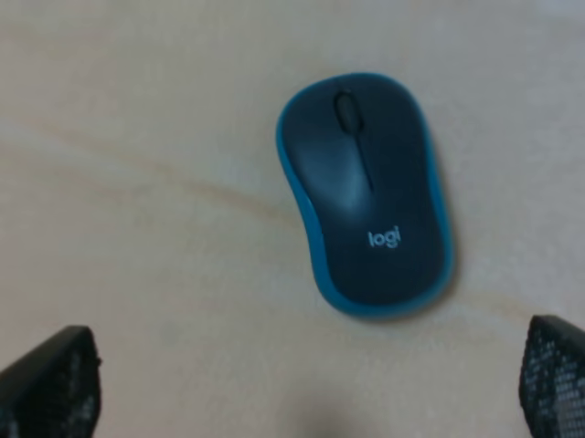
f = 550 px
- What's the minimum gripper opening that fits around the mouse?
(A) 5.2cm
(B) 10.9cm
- (A) 5.2cm
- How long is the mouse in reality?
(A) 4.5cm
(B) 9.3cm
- (B) 9.3cm
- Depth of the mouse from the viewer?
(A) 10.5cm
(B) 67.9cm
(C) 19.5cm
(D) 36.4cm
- (C) 19.5cm
